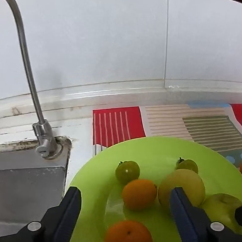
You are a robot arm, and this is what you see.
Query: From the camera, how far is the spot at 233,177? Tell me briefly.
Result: Roughly 198 millimeters.
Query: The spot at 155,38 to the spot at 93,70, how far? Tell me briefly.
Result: Roughly 128 millimeters.
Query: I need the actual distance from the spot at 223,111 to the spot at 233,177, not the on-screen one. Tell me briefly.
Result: Estimated: 193 millimeters.
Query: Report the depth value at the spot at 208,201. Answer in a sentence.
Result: That's 152 millimeters.
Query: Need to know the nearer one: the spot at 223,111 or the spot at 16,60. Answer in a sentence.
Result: The spot at 16,60 is the nearer one.
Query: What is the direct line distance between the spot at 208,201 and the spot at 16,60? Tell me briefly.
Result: Just about 373 millimeters.
